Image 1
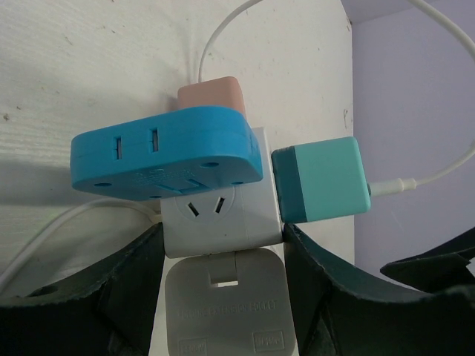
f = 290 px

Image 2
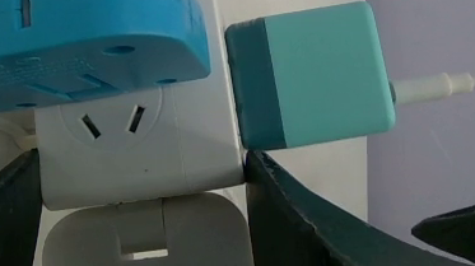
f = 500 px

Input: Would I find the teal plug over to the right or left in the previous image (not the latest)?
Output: right
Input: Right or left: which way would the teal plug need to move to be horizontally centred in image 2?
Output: left
